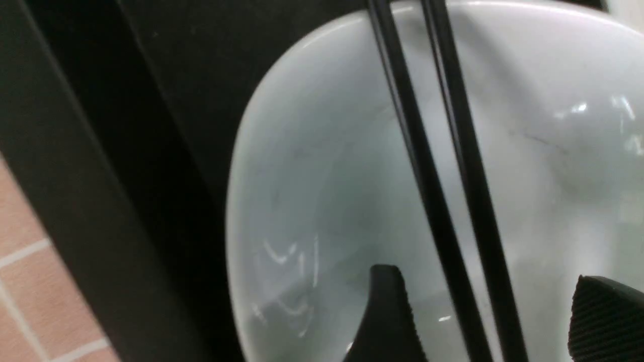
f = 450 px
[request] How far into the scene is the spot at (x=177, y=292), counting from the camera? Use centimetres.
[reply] Approximately 12.0 centimetres
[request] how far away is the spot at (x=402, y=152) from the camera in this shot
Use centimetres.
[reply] Approximately 13.7 centimetres
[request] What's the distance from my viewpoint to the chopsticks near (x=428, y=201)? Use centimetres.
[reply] Approximately 14.2 centimetres
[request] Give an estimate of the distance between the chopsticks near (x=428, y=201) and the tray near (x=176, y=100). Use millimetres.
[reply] Approximately 81 millimetres
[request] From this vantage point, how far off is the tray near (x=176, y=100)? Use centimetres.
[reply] Approximately 13.1 centimetres
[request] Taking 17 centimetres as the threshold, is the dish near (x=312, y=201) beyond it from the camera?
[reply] No
